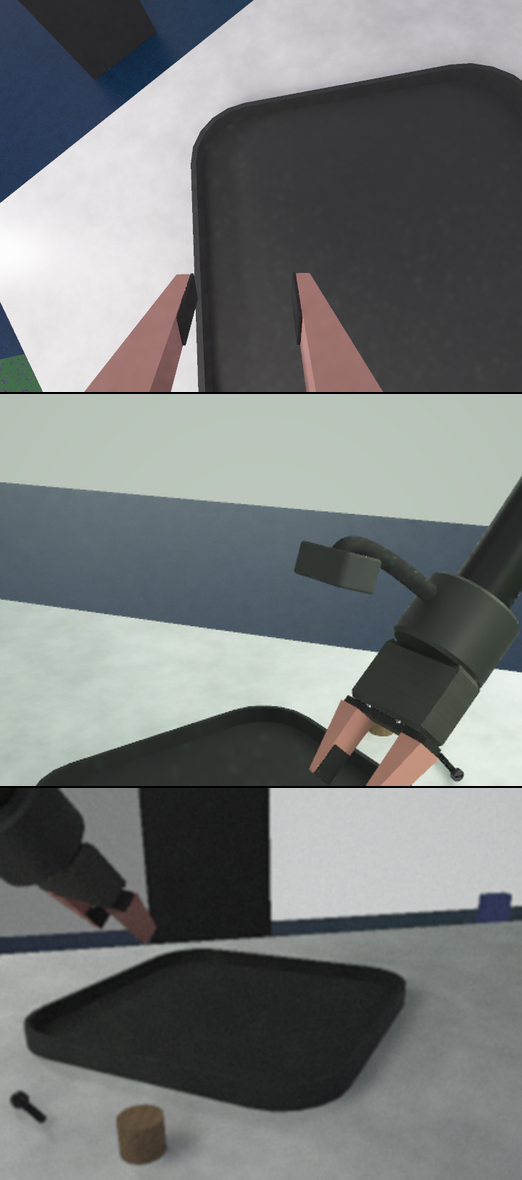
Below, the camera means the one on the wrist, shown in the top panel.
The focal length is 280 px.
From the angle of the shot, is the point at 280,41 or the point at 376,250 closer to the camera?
the point at 376,250

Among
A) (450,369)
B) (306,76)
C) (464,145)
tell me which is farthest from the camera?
(306,76)

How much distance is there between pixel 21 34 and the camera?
184.2cm

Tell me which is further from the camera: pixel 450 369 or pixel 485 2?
pixel 485 2

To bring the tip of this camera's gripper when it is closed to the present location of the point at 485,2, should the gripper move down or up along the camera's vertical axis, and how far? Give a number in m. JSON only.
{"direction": "up", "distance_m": 0.236}

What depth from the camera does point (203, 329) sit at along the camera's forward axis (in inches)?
7.55

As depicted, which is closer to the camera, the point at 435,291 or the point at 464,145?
the point at 435,291

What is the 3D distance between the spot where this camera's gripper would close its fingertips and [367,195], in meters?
0.134

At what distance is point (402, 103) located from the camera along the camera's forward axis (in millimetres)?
245

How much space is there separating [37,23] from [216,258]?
251.0cm

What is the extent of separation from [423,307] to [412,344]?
26mm

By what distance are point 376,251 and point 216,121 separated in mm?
171

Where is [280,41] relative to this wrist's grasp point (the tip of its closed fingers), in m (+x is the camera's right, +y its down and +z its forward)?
(0.030, -0.207, 0.153)

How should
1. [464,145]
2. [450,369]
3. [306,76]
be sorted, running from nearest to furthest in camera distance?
[450,369] → [464,145] → [306,76]

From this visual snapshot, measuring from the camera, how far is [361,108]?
0.817 feet

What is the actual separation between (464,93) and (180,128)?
0.260 metres

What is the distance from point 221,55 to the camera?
296mm

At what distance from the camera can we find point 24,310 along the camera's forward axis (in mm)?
231

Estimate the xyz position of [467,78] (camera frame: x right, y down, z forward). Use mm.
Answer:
(180, -102, 241)

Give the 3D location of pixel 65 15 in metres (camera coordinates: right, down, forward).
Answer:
(-0.934, -0.858, 1.314)

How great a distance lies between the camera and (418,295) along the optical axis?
0.637 feet

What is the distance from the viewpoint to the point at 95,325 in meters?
0.219

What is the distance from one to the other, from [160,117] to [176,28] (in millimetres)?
1720

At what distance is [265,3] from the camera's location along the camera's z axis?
313mm

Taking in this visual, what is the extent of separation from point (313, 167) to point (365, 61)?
0.125 meters

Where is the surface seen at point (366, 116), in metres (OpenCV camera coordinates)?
(0.093, -0.071, 0.246)
